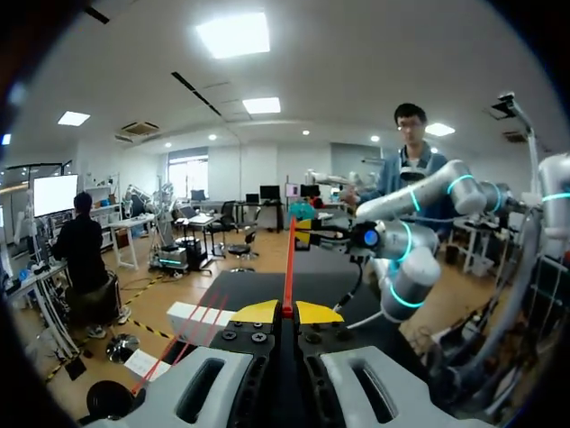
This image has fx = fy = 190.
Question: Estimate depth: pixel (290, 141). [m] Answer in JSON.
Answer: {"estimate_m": 5.08}

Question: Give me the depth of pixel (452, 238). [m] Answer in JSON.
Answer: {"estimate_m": 2.68}

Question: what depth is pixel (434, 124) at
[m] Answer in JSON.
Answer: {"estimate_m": 2.67}

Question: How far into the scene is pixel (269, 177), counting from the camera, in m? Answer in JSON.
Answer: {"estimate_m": 5.23}

